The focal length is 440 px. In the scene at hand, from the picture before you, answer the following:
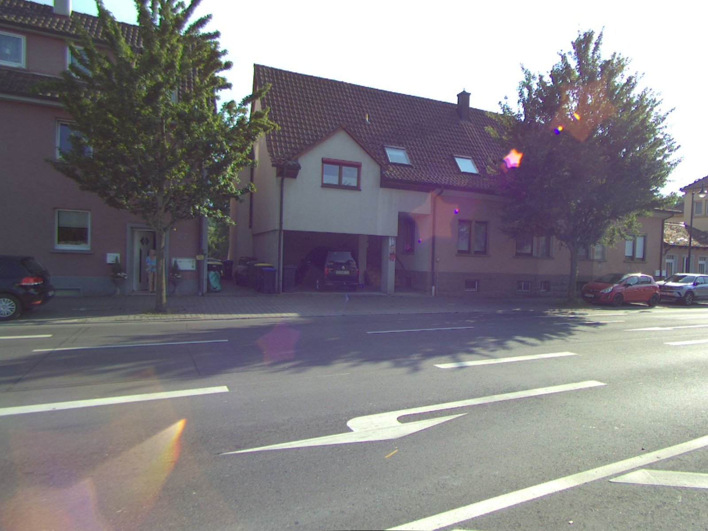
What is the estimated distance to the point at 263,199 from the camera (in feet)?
61.4

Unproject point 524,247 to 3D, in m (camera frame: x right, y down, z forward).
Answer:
(8.74, -0.89, 21.82)

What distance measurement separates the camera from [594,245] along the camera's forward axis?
76.5 ft

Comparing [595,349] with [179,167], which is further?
[179,167]

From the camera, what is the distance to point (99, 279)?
14924 mm

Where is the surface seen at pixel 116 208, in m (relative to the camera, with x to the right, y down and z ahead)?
(-7.91, -1.83, 15.06)

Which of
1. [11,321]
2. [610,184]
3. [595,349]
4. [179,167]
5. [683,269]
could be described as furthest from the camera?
[683,269]

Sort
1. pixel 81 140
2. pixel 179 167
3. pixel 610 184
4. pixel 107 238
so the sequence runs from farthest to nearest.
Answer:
pixel 610 184 → pixel 107 238 → pixel 179 167 → pixel 81 140

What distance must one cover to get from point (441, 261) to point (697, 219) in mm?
28238

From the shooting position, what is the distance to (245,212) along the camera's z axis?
21914 mm

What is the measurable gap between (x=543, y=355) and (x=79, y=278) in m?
14.2

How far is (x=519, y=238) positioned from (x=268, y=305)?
13835mm

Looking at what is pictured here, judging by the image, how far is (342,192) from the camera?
58.7 feet

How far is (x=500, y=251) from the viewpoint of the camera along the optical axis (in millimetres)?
21020

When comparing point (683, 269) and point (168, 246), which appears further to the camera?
point (683, 269)

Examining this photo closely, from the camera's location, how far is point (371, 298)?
1687 cm

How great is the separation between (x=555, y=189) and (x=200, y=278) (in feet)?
44.6

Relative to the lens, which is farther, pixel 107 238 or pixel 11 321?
pixel 107 238

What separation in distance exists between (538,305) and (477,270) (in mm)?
3990

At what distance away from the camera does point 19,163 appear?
14.0 m

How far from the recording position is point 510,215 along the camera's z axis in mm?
18110

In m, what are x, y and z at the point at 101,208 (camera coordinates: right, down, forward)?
(-8.30, -1.80, 14.90)

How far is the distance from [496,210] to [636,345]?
35.5 ft
